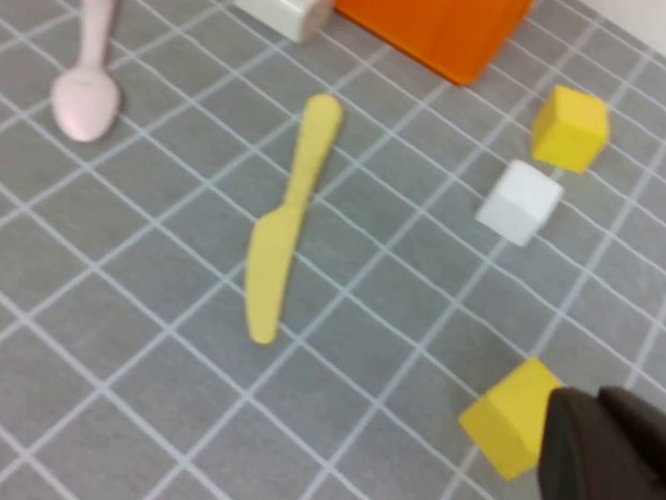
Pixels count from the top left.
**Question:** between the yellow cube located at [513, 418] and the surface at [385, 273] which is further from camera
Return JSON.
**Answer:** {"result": "surface at [385, 273]"}

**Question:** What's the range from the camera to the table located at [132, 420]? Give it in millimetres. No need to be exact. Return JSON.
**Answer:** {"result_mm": 278}

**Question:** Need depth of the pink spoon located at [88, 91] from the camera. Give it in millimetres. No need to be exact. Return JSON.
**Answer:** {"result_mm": 366}

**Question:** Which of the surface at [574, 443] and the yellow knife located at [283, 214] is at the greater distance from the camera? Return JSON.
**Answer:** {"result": "yellow knife located at [283, 214]"}

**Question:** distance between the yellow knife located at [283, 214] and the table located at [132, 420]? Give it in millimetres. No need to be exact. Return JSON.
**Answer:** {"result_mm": 132}

